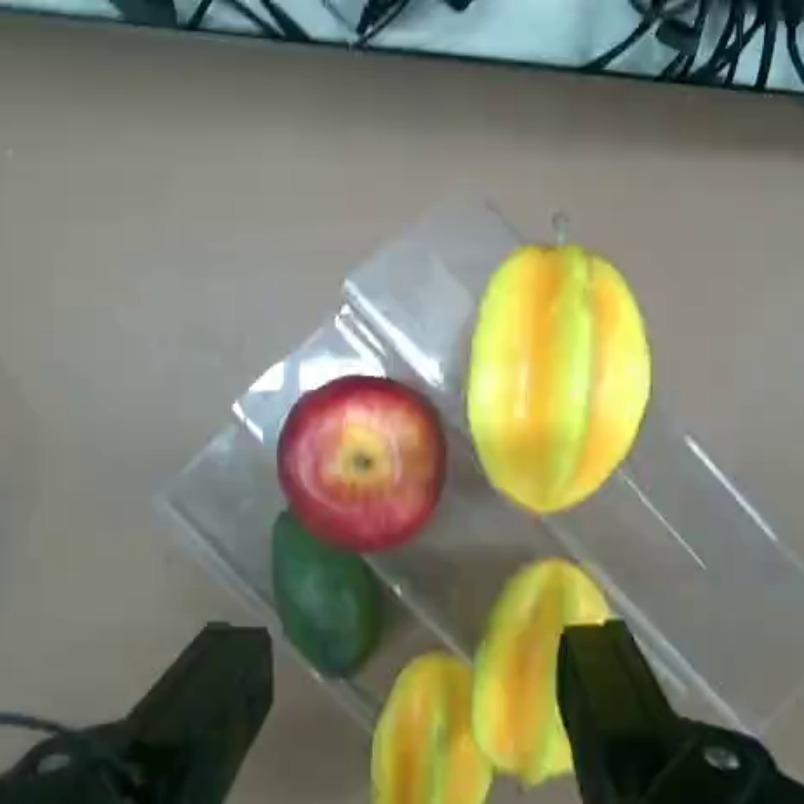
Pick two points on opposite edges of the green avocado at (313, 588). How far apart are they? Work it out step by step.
Real span ≈ 8.0 cm
Edges: (272, 547), (374, 650)
Span in the image = √((374 − 272)² + (650 − 547)²) = 145 px
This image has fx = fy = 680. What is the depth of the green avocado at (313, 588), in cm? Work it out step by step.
Distance = focal length × real span ÷ span in the image = 680 × 8.0 ÷ 145 = 37.5 cm
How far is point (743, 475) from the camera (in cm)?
47.5
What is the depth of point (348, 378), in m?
0.292
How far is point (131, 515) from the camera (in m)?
0.424
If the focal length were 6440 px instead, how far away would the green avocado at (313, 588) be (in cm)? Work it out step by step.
Distance = focal length × real span ÷ span in the image = 6440 × 8.0 ÷ 145 = 355.3 cm
